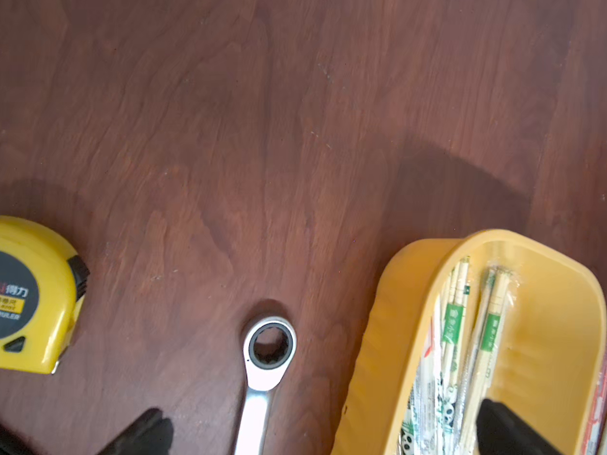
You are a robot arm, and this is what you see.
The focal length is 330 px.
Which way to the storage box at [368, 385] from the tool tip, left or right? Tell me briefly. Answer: My answer: right.
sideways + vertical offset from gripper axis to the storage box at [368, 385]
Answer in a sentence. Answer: The gripper should go 0.023 metres right and 0.081 metres down.
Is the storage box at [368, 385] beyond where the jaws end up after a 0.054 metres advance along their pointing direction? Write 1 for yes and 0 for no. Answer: 1
